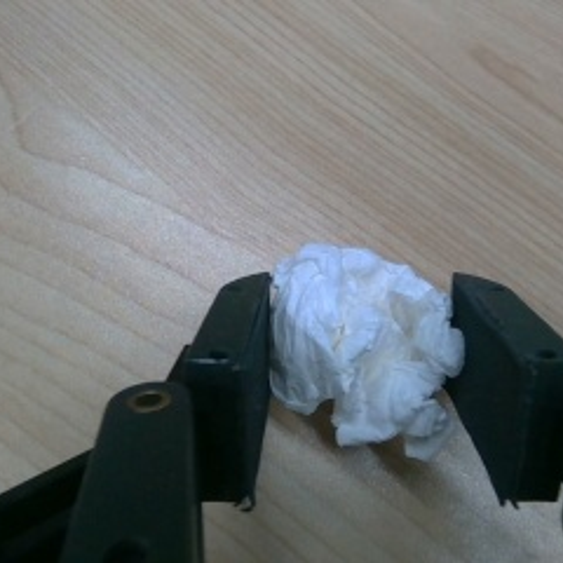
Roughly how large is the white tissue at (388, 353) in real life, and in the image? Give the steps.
Actual span ~ 3.2 cm
Edges: (272, 334), (460, 365)
Apparent span = sqrt((460 - 272)**2 + (365 - 334)**2) = 191 px
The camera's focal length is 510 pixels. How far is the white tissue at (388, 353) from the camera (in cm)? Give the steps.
Depth = focal length * actual span / apparent span = 510 * 3.2 / 191 = 8.5 cm
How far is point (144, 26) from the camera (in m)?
0.147
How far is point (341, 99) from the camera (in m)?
0.142
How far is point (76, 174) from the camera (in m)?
0.129
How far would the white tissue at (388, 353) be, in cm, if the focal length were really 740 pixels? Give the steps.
Depth = focal length * actual span / apparent span = 740 * 3.2 / 191 = 12.4 cm
